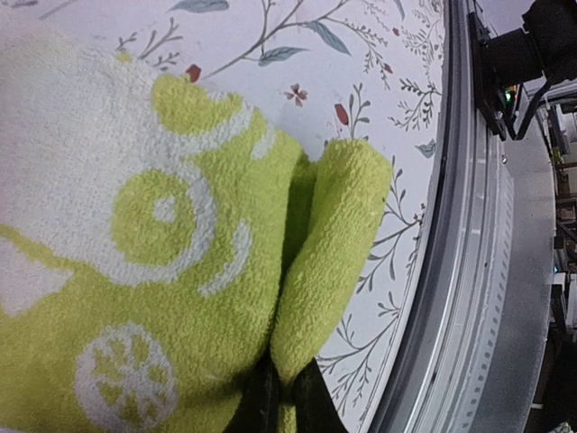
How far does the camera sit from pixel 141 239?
0.073 m

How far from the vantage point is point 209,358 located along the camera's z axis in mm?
76

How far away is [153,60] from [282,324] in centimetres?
9.5

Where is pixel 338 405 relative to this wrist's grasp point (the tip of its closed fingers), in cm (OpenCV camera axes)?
(2.4, 3.5, 2.5)

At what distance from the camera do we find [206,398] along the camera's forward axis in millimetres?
75

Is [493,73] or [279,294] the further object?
[493,73]

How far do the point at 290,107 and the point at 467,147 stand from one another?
0.585 ft

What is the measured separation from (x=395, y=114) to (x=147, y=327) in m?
0.159

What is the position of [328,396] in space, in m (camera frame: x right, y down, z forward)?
(0.011, 0.047, 0.068)

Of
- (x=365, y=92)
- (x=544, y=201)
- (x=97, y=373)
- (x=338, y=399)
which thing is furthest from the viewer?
(x=544, y=201)

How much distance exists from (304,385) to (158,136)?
0.076m

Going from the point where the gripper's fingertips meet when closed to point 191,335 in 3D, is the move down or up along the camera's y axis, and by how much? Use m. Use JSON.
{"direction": "up", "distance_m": 0.019}

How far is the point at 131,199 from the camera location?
72 mm

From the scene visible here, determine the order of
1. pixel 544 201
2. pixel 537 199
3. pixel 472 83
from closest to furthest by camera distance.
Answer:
pixel 472 83
pixel 537 199
pixel 544 201

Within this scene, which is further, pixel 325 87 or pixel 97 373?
pixel 325 87

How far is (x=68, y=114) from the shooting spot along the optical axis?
63mm

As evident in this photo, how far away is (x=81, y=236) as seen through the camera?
0.065 m

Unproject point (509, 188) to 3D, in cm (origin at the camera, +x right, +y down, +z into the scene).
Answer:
(24.4, -2.5, 27.4)

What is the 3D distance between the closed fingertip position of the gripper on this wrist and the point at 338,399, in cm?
4.7

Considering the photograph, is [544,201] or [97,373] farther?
[544,201]

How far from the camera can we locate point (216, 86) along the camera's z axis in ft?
0.335

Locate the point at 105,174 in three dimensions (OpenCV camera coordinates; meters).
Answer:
(-0.046, -0.010, 0.069)

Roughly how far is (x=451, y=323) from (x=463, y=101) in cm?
19.4

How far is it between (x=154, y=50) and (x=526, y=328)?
1.575 ft

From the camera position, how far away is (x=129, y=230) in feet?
0.235

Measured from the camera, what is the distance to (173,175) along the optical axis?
0.075m

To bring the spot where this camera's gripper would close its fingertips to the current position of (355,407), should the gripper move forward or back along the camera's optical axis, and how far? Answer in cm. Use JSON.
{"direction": "forward", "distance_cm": 3.1}
